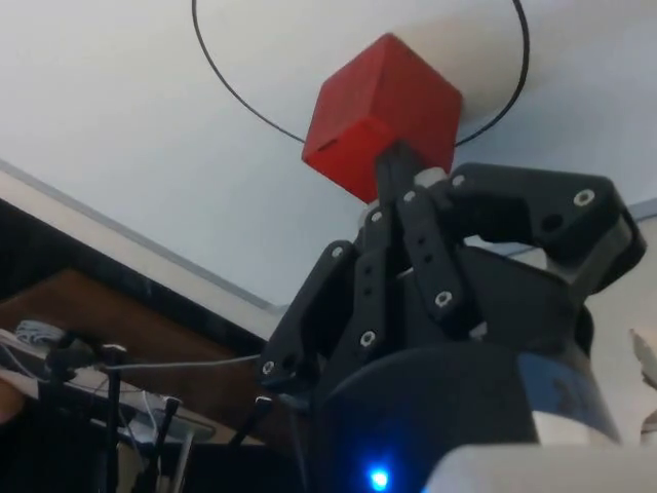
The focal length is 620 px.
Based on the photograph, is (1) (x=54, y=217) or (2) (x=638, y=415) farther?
(2) (x=638, y=415)

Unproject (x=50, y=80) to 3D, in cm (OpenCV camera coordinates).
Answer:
(-16.3, -10.3, 36.7)

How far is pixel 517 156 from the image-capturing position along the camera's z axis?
0.333 metres

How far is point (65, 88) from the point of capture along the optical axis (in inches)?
14.59

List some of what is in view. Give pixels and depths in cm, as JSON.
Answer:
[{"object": "circle", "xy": [246, 98], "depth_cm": 34.0}, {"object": "cube", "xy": [382, 113], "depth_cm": 25.5}]

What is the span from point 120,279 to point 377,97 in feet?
2.043

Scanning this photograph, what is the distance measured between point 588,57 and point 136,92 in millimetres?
239

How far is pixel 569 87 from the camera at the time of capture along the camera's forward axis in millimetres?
284

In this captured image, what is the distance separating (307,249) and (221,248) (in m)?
0.079

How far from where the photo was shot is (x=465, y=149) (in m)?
0.337

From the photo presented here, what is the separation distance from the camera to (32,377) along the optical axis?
4.537 ft

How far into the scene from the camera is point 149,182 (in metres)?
0.443

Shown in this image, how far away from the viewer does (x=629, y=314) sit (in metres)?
0.456

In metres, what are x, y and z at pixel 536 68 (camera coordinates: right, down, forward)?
(0.091, -0.084, 0.279)

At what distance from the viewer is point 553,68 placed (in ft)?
0.909

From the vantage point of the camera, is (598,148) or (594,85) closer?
(594,85)

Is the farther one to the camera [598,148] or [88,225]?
[88,225]

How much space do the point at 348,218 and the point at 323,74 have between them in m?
0.131
